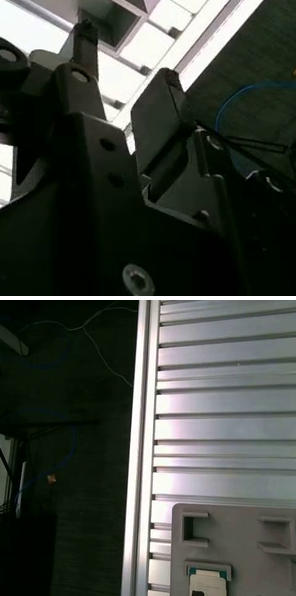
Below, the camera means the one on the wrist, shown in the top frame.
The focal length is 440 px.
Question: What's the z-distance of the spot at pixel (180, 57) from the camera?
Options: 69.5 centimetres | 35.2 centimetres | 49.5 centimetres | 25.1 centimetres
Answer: 35.2 centimetres

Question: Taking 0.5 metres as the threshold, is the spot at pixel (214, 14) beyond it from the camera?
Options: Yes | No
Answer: No

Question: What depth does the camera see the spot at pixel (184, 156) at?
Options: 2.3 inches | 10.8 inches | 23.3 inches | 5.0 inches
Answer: 5.0 inches

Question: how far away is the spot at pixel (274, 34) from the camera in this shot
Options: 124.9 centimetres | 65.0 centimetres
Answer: 124.9 centimetres

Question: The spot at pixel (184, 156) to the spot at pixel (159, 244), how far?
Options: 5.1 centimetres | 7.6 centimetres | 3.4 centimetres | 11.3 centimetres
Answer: 5.1 centimetres

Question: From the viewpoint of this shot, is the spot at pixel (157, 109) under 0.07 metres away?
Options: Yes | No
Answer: No

